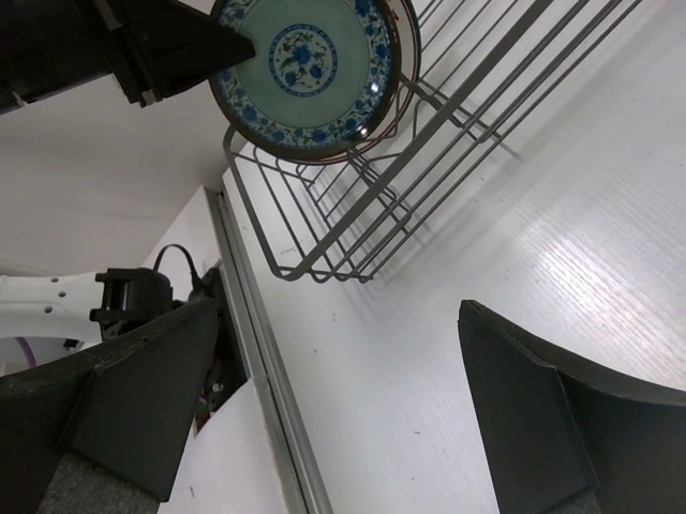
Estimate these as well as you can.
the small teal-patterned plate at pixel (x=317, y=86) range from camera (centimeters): 34
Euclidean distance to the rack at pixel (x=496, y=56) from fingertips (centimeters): 20
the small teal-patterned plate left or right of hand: left
